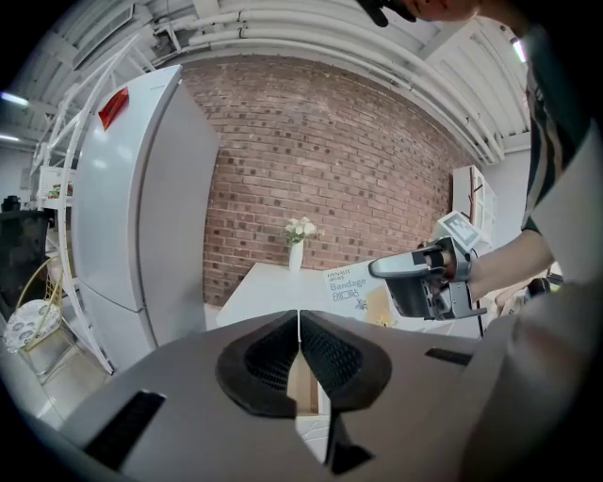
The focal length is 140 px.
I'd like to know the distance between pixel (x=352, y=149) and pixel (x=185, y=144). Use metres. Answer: 1.017m
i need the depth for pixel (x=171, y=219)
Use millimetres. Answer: 470mm
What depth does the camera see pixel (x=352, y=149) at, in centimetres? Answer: 89.4cm
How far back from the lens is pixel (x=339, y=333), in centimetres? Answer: 7.0cm
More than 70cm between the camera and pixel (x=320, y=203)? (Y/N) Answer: Y
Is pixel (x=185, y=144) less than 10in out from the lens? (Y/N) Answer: N
